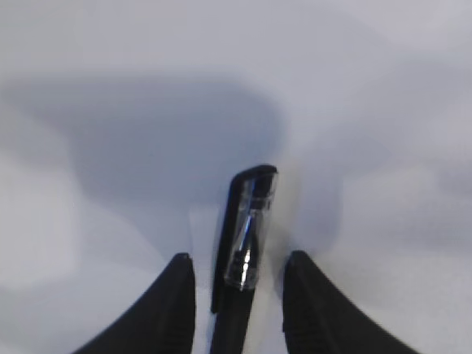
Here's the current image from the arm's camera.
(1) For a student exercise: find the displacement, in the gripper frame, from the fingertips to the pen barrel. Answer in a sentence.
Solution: The fingertips need to go 0.1 cm left, 1.1 cm down and 1.1 cm back.
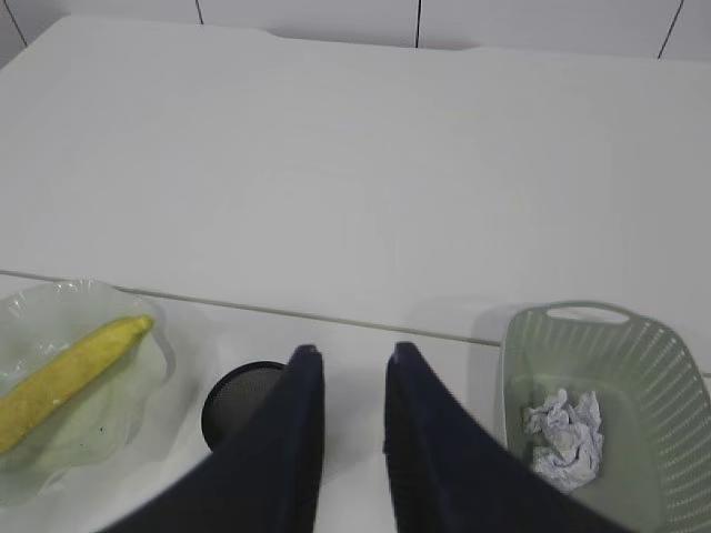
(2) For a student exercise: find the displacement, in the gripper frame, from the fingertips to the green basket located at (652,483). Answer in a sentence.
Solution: The fingertips need to go 25.2 cm right, 29.5 cm down and 22.6 cm forward.
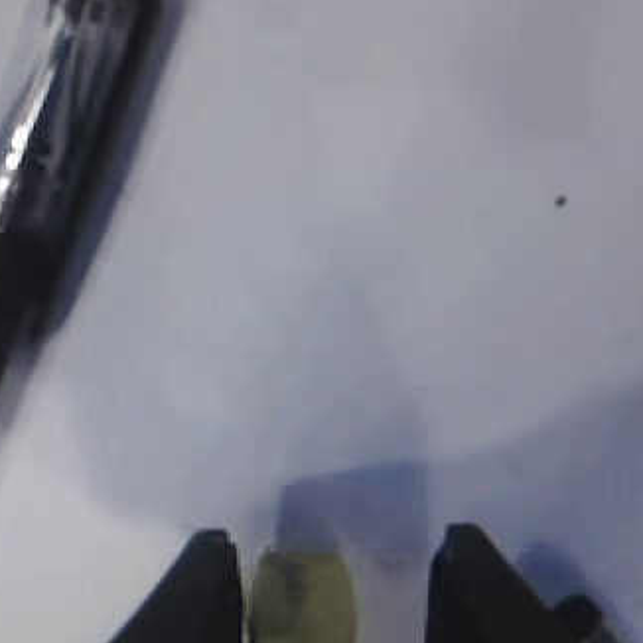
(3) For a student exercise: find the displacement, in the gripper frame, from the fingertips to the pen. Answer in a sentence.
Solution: The fingertips need to go 2.6 cm left, 6.3 cm up and 1.5 cm forward.
